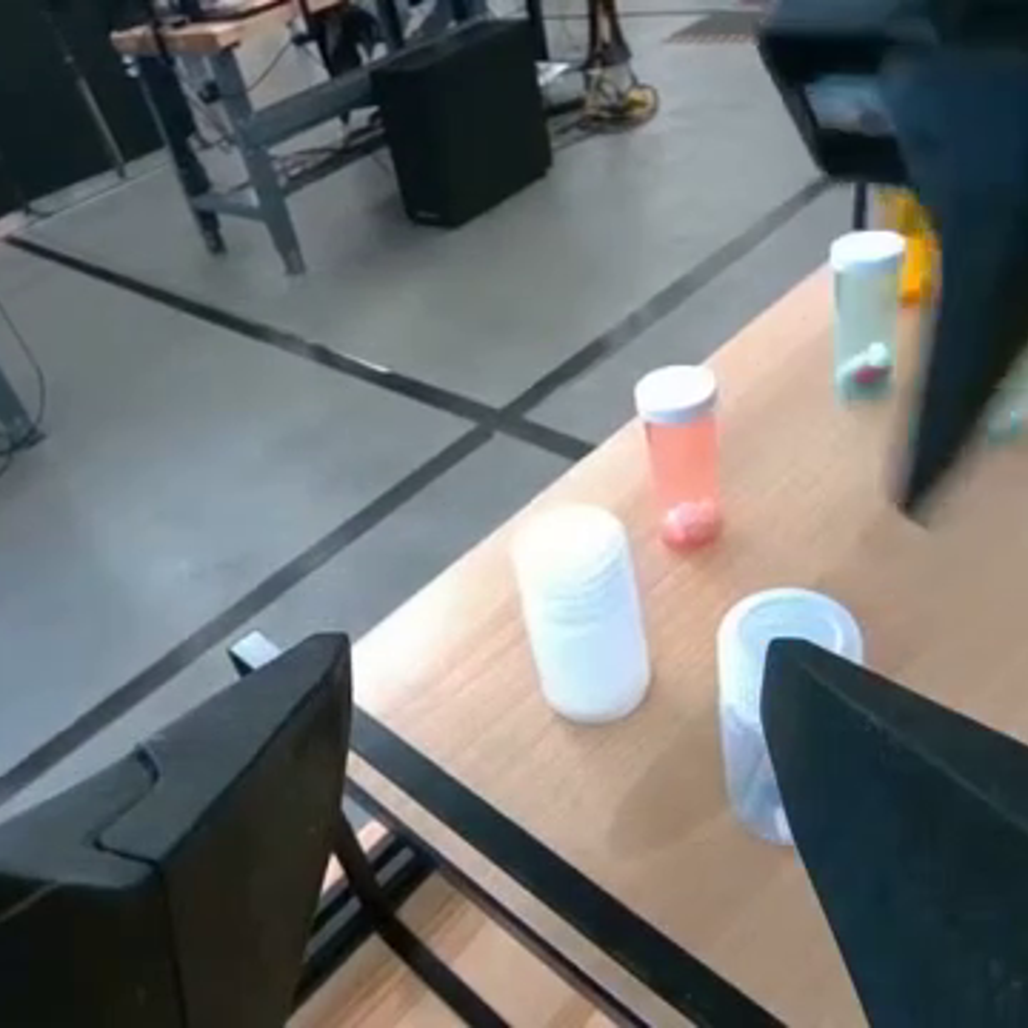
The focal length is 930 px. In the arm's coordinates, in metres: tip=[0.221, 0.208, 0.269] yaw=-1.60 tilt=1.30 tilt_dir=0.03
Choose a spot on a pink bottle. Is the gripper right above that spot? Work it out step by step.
Pink bottle: at (678, 389)
Going straight down, the gripper lands: below the image
Error right in the image ≈ 0.035 m
Error up in the image ≈ 0.190 m
Image right, in the arm's axes = (cos(yaw), sin(yaw)) = (cos(-1.60), sin(-1.60)) = (-0.029, -1.000)
Image up, in the arm's axes = (-sin(yaw), cos(yaw)) = (1.000, -0.029)
Move = error right × image right + error up × image up = 0.035 × (-0.029, -1.000) + 0.190 × (1.000, -0.029) = (0.189, -0.041) m
Goal = tip + move = (0.221, 0.208) + (0.189, -0.041) = (0.410, 0.167) m
Distance to move = √(0.189² + (-0.041)²) = 0.193 m
Lined up (within 0.02 m)? 0.193 ≥ 0.02, so no
